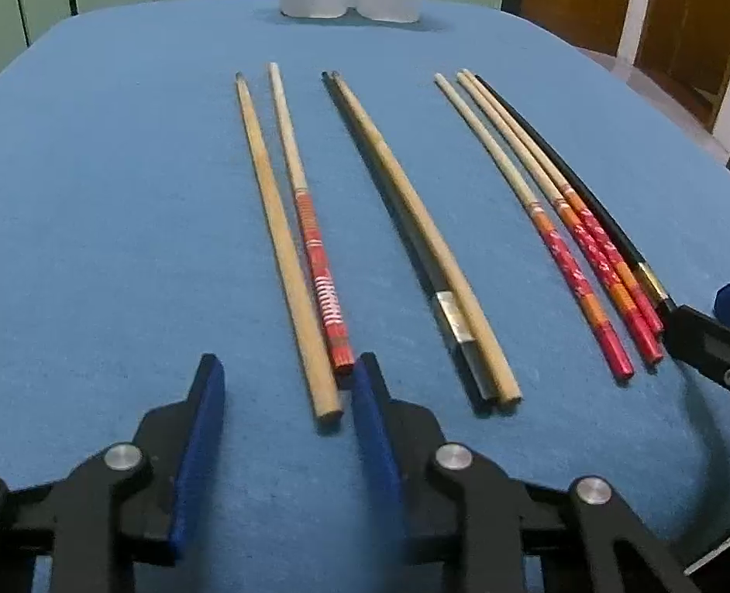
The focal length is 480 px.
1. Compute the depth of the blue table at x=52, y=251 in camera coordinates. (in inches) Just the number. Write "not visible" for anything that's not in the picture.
6.0
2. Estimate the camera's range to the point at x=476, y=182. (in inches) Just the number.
8.2
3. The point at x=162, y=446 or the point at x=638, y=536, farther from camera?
point at x=162, y=446
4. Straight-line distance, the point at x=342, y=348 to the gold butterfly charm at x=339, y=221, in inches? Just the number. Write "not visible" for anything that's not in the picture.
not visible
